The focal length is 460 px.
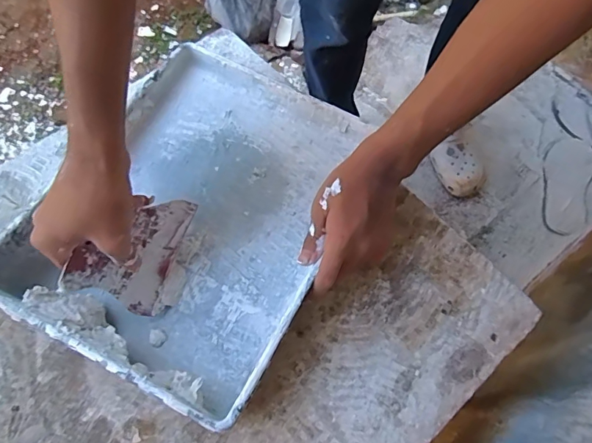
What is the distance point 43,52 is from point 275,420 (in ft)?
4.613

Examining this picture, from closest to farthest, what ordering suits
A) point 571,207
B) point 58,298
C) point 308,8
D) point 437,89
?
1. point 437,89
2. point 58,298
3. point 308,8
4. point 571,207

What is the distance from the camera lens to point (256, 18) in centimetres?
132.6

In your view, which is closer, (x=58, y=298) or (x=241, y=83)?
(x=58, y=298)

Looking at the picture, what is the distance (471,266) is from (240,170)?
0.275m

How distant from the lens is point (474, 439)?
0.572 metres

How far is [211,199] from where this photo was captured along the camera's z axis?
0.505m

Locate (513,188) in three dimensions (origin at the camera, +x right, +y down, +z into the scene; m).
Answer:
(0.540, -0.083, 1.130)

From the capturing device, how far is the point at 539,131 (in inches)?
46.32

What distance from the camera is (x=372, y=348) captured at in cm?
46.3

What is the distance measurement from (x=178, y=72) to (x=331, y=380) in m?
0.394

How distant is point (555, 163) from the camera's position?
1153mm

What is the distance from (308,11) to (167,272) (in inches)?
19.65

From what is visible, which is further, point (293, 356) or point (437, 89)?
point (293, 356)

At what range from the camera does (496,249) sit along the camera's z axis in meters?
1.073

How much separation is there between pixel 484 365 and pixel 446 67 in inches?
11.39

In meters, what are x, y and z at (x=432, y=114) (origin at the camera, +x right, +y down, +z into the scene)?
(0.116, -0.091, 0.384)

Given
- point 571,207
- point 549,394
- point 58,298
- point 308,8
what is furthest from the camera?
point 571,207

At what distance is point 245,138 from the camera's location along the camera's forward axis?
53.6 cm

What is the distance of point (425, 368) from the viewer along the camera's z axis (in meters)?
0.453

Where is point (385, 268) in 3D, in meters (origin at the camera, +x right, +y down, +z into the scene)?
(0.097, 0.051, 0.495)

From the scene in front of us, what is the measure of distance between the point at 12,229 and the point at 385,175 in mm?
357

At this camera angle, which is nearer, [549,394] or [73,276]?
[73,276]
